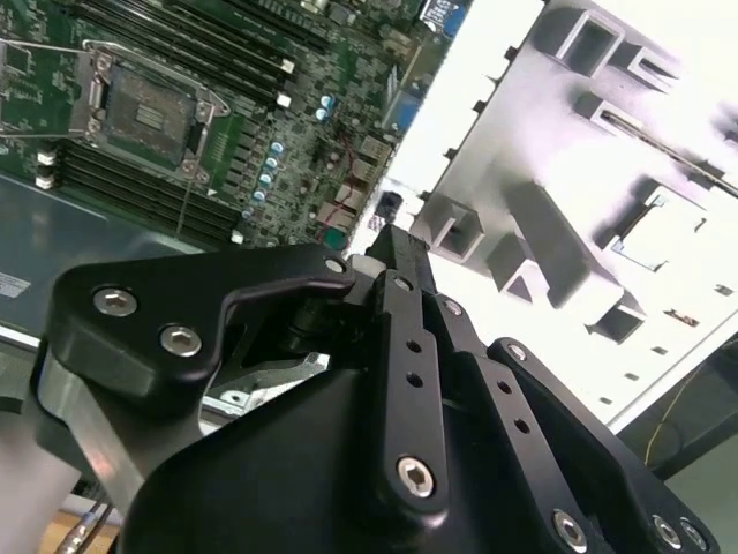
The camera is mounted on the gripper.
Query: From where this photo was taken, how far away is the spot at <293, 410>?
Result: approximately 2.9 inches
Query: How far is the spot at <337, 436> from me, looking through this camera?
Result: approximately 2.9 inches
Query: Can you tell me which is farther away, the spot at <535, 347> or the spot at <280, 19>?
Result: the spot at <535, 347>
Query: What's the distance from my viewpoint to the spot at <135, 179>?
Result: approximately 13.9 inches
